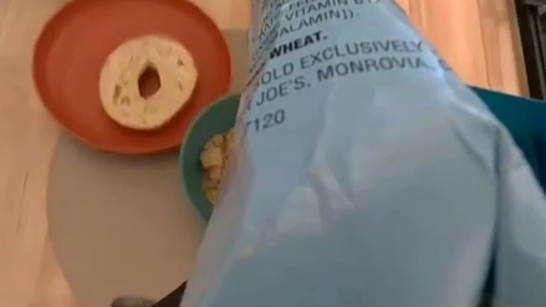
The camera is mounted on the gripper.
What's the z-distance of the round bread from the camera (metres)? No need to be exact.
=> approximately 0.41 meters
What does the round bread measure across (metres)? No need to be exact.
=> approximately 0.11 meters
